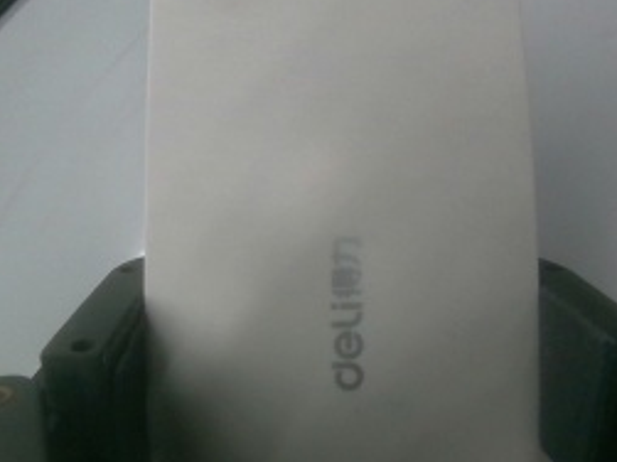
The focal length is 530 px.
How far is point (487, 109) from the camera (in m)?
0.09
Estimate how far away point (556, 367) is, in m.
0.08
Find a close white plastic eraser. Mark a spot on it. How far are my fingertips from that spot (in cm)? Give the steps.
Where the fingertips would meet: at (331, 286), depth: about 11.2 cm
Close white plastic eraser: at (342, 244), depth: about 8.5 cm
Ahead = object depth - fingertip depth = 8.5 - 11.2 = -2.7 cm
Right of the fingertips: about -0.1 cm
Down from the fingertips: about -0.8 cm
Straight-line distance = sqrt(ahead^2 + right^2 + down^2) = sqrt((-2.7)^2 + (-0.1)^2 + (-0.8)^2) = 2.8 cm
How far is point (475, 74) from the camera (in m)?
0.09
